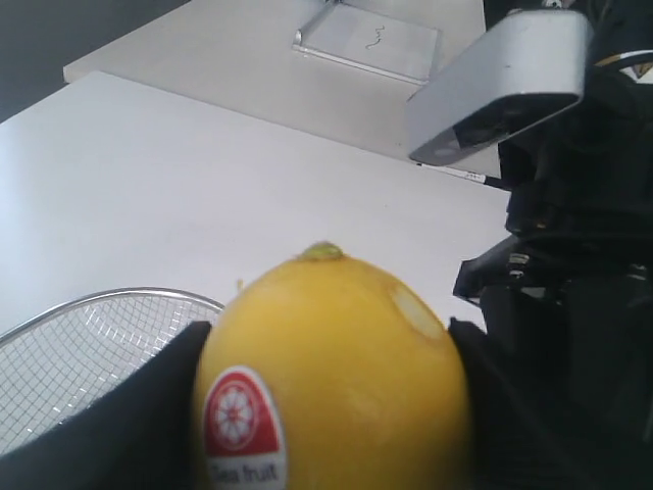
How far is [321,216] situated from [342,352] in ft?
1.590

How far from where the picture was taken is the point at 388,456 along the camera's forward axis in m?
0.086

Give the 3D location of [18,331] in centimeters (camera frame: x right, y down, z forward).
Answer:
(-19.1, 6.8, 31.6)

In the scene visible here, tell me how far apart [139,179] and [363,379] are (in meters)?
0.522

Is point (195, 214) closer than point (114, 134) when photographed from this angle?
Yes

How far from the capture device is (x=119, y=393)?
0.274ft

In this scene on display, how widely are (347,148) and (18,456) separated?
2.141 feet

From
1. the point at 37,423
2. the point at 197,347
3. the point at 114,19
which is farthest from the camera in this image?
the point at 114,19

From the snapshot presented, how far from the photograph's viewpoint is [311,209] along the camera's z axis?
57.9 centimetres

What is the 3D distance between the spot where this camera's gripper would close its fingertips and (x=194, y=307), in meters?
0.264

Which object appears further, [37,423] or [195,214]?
[195,214]

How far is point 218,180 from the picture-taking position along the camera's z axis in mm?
588

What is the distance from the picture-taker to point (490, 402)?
0.089 m

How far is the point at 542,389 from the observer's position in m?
0.086

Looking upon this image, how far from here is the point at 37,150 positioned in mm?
564

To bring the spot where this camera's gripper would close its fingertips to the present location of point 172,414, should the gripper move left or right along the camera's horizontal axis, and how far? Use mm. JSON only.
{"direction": "left", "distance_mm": 28}

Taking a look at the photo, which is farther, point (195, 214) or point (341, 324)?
point (195, 214)

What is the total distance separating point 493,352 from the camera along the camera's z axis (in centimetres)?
9.8

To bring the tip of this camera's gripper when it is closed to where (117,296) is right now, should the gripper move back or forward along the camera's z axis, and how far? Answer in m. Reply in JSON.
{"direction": "forward", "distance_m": 0.231}

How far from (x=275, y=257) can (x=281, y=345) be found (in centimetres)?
42.1

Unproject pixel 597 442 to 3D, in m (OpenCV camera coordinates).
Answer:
(0.037, 0.030, 0.070)

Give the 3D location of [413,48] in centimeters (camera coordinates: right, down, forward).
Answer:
(19.0, -37.3, 108.3)

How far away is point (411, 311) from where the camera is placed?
0.098 meters

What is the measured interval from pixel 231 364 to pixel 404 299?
36mm

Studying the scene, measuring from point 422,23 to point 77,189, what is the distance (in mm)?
1032

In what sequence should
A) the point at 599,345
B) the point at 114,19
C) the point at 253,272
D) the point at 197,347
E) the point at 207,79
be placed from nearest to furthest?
1. the point at 197,347
2. the point at 599,345
3. the point at 253,272
4. the point at 207,79
5. the point at 114,19

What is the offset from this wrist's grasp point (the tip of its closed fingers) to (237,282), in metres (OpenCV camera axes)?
(-0.085, 0.025, 0.354)
